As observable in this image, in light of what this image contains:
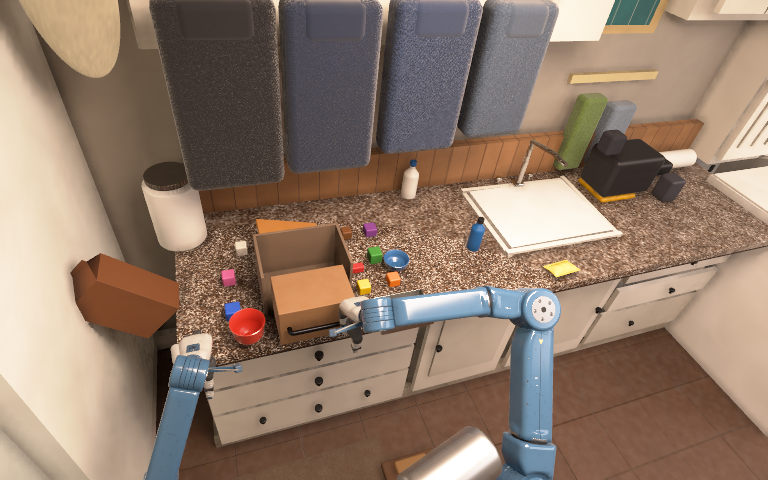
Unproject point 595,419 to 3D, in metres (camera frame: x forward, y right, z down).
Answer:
(2.418, 1.114, 0.945)

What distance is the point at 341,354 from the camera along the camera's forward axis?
1893 millimetres

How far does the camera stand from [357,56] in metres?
1.298

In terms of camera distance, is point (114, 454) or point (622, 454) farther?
point (622, 454)

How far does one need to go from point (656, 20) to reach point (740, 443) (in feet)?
7.163

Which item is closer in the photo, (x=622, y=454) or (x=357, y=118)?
(x=357, y=118)

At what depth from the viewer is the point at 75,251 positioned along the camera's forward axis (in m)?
1.456

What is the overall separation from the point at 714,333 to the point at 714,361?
0.170 m

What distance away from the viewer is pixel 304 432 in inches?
87.17

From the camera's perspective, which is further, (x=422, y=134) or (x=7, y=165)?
(x=422, y=134)

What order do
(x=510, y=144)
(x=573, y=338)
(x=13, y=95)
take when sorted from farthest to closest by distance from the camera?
1. (x=573, y=338)
2. (x=510, y=144)
3. (x=13, y=95)

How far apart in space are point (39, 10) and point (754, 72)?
298.9cm

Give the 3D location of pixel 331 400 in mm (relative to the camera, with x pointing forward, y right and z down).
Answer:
(2122, -243, 742)

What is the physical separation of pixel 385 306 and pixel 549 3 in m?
1.056

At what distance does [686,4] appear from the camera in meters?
2.008

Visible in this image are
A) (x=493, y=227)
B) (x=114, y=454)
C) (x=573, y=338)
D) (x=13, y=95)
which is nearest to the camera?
(x=13, y=95)

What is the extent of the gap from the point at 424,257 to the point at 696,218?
1.447m

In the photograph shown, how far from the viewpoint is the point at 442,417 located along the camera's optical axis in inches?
92.18

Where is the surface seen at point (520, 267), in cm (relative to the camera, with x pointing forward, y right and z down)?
(187.8, 55.8, 11.2)

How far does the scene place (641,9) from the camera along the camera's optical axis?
205.4 centimetres

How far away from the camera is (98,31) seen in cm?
115.7

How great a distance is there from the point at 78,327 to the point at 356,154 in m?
1.001

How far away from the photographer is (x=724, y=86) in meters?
2.480
